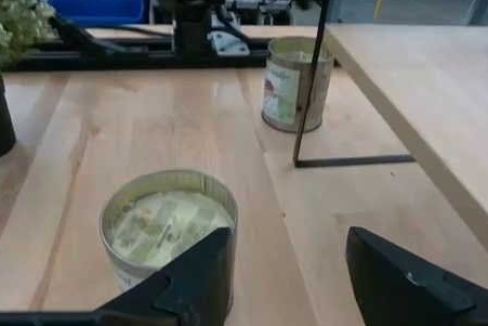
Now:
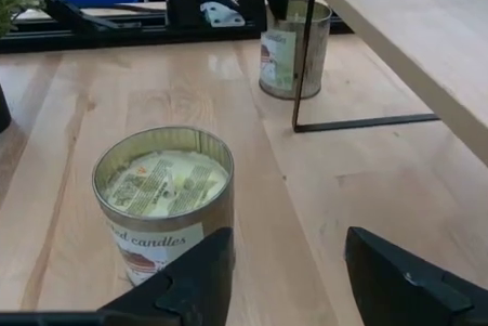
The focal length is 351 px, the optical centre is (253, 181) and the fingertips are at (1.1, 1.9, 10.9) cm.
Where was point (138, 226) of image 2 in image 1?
[143, 273]
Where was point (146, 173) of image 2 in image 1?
[151, 215]
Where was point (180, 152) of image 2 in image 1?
[184, 193]
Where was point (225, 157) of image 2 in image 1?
[229, 203]
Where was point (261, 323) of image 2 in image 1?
out of view
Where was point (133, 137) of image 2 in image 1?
[140, 178]
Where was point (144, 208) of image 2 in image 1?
[148, 252]
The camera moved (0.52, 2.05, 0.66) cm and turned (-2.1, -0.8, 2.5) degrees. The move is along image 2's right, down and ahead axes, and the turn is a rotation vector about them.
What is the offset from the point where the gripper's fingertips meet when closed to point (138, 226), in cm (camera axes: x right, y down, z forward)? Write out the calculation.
In image 1: (143, 273)
Lens distortion: small
With the camera's turn undone = (143, 273) rotated by (2.1, 0.8, -2.5) degrees = (153, 264)
Parallax in y = 264 - 226 = 38 px
Pixels from centre = 264 - 181 = 83 px
Depth = (focal length * move down - pixels from centre * move ahead) / parallax = (351 * 2.05 - 83 * 0.66) / 38 = (719.55 - 54.78) / 38 = 664.77 / 38 = 17.5 cm
Right of the camera = (x - centre x) * depth / focal length = (138 - 253) * 17.5 / 351 = -5.7 cm
Down from the camera = (y - centre y) * depth / focal length = (226 - 181) * 17.5 / 351 = 2.2 cm
From the fingertips = (right, down, depth) - fingertips = (-5.7, 2.2, 17.5) - (1.1, 1.9, 10.9) = (-6.8, 0.3, 6.6) cm
Would the fingertips close on that exact spot? no
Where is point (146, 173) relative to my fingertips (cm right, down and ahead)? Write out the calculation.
In image 1: (151, 215)
Lens distortion: small
With the camera's turn undone = (151, 215) rotated by (2.1, 0.8, -2.5) degrees = (158, 206)
Parallax in y = 206 - 173 = 33 px
Pixels from centre = 206 - 181 = 25 px
Depth = (focal length * move down - pixels from centre * move ahead) / parallax = (351 * 2.05 - 25 * 0.66) / 33 = (719.55 - 16.5) / 33 = 703.05 / 33 = 21.3 cm
Right of the camera = (x - centre x) * depth / focal length = (146 - 253) * 21.3 / 351 = -6.5 cm
Down from the camera = (y - centre y) * depth / focal length = (173 - 181) * 21.3 / 351 = -0.5 cm
From the fingertips = (right, down, depth) - fingertips = (-6.5, -0.5, 21.3) - (1.1, 1.9, 10.9) = (-7.6, -2.4, 10.4) cm
Would the fingertips close on that exact spot? no
